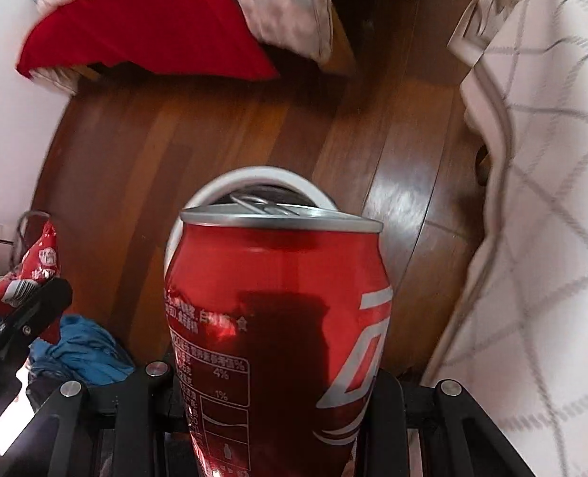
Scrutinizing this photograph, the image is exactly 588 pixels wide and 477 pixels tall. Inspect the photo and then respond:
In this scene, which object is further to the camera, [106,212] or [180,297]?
[106,212]

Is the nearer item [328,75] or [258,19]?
[258,19]

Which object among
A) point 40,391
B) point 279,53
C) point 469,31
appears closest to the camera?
point 469,31

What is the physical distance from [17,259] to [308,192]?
165.8 centimetres

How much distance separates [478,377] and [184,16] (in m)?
0.695

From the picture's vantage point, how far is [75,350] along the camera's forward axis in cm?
58.9

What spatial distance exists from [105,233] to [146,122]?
0.421m

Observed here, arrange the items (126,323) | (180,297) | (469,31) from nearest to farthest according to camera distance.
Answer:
(180,297) < (469,31) < (126,323)

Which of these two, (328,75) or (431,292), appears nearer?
(431,292)

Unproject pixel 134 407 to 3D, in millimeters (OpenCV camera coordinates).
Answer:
(-40, 45, 59)

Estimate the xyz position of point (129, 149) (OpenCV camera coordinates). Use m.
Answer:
(-0.578, -0.321, 0.893)

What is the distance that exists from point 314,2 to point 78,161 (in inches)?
49.56

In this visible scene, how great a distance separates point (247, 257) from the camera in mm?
56

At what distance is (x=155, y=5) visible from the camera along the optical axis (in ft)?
1.347

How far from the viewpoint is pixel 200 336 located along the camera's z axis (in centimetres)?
5.6

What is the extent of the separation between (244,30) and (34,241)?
5.169 ft

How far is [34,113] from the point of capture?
99.0 centimetres

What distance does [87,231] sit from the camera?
934 millimetres

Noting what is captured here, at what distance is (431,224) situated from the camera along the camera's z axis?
20.38 inches

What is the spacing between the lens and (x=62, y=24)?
0.504 meters

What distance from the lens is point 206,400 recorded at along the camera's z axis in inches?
2.29

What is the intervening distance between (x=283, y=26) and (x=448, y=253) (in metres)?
0.493

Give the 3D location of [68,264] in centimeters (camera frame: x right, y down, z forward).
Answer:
(-94.8, 11.5, 97.2)
